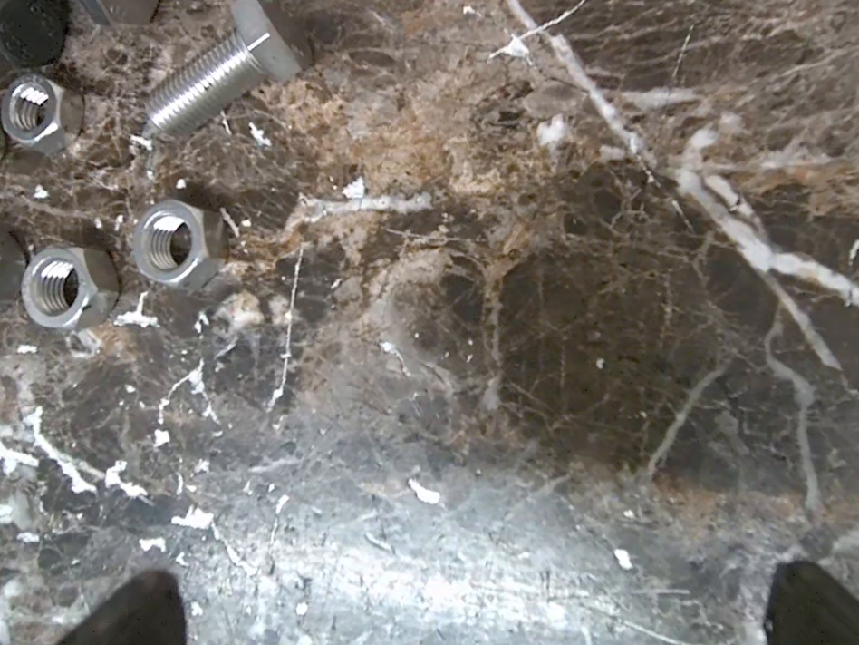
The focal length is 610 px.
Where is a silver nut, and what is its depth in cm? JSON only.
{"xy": [180, 235], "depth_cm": 19.5}
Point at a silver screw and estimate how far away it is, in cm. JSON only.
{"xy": [265, 49], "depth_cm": 17.2}
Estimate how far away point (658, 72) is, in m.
0.176
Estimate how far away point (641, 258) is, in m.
0.173
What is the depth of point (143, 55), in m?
0.204
